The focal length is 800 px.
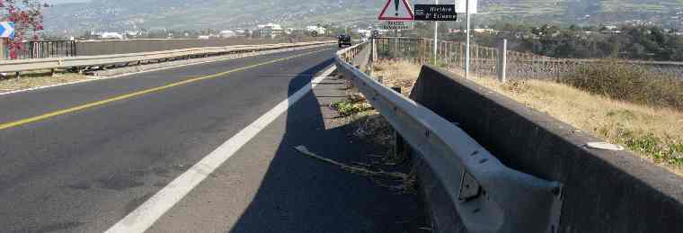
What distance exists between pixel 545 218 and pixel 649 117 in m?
12.2

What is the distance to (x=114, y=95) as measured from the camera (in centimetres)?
1545

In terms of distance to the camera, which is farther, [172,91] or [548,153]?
[172,91]

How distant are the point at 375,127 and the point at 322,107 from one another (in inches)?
132

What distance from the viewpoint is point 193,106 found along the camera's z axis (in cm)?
1336

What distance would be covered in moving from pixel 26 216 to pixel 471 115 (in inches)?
128

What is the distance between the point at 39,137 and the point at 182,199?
3967 millimetres

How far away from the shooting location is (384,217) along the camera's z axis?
557 centimetres

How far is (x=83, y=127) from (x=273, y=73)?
15022 millimetres

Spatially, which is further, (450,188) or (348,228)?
(348,228)

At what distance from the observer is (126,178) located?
22.4ft

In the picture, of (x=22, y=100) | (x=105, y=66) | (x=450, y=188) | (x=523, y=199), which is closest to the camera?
(x=523, y=199)

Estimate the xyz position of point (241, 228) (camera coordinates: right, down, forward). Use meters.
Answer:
(-0.66, 0.73, 5.22)

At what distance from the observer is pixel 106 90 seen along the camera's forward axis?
1709 cm

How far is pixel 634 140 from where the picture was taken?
891 cm

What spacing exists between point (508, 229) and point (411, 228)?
6.84 ft

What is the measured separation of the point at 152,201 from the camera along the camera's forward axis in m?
5.95

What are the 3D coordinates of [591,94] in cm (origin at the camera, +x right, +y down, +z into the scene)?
(630, -54, 2003)

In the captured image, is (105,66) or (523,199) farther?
(105,66)

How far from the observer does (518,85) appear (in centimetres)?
1795

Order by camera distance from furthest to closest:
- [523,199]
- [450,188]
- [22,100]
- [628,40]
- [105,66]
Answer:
[628,40] → [105,66] → [22,100] → [450,188] → [523,199]

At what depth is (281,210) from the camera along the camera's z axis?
18.7ft

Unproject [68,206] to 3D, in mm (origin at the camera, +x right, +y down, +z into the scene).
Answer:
(-1971, 649, 5750)
